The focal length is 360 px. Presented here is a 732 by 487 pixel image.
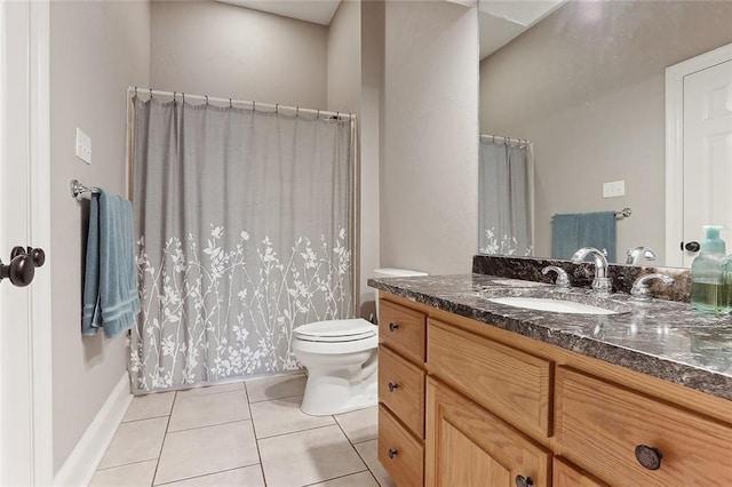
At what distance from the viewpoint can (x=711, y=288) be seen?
31.4 inches

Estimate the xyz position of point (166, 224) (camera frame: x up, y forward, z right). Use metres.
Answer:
(0.12, 2.19, -1.23)

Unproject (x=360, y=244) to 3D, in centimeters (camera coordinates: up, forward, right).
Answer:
(0, 262, -4)

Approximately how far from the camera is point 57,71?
120 centimetres

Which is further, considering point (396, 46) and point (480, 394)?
point (396, 46)

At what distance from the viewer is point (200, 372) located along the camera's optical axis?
2.27m

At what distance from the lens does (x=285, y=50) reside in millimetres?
3229

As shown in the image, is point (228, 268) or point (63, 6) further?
point (228, 268)

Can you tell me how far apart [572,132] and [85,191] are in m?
1.90

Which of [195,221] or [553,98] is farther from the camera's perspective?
[195,221]

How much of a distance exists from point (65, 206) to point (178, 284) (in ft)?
3.30

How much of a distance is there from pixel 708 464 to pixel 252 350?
233 centimetres

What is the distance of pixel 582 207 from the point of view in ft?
4.13

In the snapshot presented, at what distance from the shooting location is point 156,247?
2166 millimetres

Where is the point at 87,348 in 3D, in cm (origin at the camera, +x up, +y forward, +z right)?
(-44, 150, -117)

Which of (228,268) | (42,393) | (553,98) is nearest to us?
(42,393)

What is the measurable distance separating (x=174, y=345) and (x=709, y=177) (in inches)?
101

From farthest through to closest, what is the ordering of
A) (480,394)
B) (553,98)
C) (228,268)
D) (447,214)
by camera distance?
1. (228,268)
2. (447,214)
3. (553,98)
4. (480,394)

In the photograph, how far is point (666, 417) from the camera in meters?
0.48

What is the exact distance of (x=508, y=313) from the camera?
2.52 feet

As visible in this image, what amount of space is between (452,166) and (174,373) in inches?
81.7

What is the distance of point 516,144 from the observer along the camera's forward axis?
1547 millimetres

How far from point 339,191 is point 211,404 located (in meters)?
1.58
